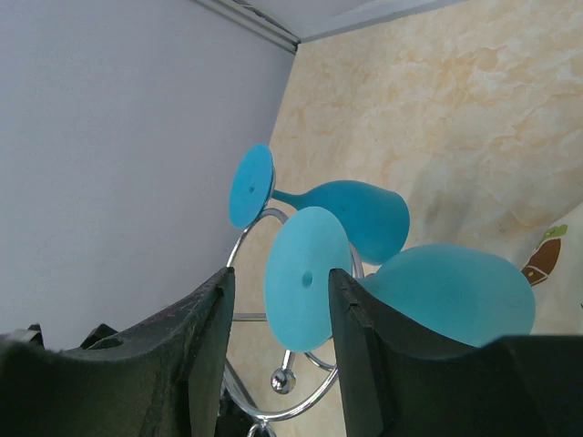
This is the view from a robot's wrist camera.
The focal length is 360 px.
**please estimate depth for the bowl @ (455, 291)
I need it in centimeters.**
It's about 21cm away.

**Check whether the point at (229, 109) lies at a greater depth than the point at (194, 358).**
Yes

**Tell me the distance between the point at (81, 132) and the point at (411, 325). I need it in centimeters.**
It comes to 75cm.

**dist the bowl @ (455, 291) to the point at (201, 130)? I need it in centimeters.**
Looks like 69cm.

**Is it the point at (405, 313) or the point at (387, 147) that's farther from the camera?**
I think the point at (387, 147).

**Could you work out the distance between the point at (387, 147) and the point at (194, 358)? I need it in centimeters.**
Somewhere around 48cm.

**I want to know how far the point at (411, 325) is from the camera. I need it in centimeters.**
Somewhere near 8cm.

